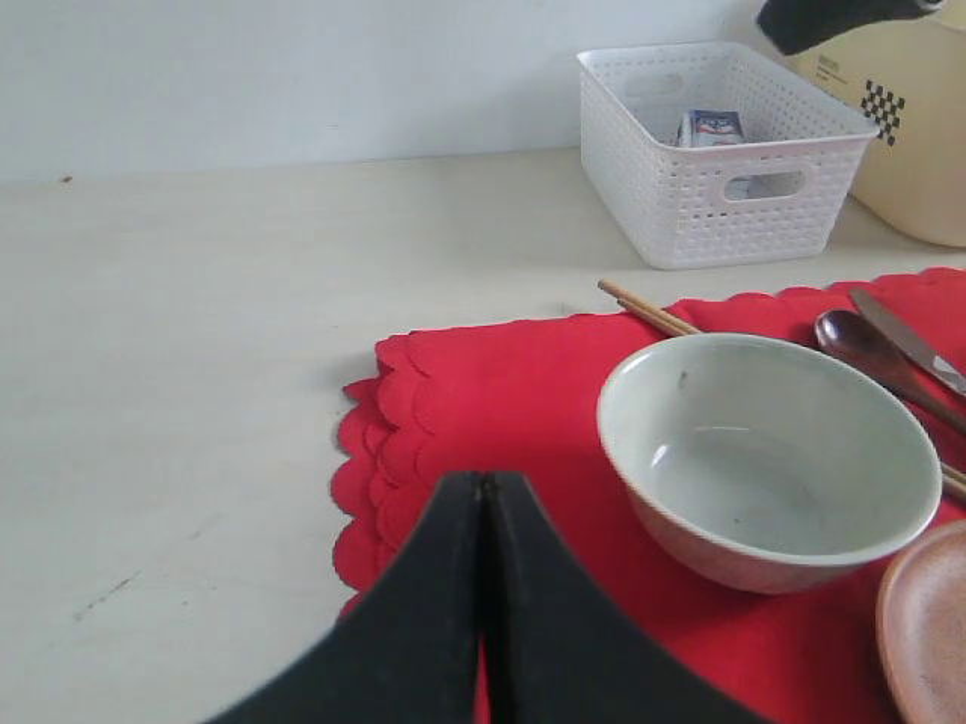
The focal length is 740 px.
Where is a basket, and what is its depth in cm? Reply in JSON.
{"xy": [661, 189], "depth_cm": 46.5}
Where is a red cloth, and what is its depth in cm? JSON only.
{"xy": [485, 398], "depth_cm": 38.8}
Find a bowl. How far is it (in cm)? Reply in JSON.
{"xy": [776, 471], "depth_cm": 34.7}
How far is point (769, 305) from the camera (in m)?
0.454
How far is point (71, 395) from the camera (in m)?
0.409
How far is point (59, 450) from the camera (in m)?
0.375
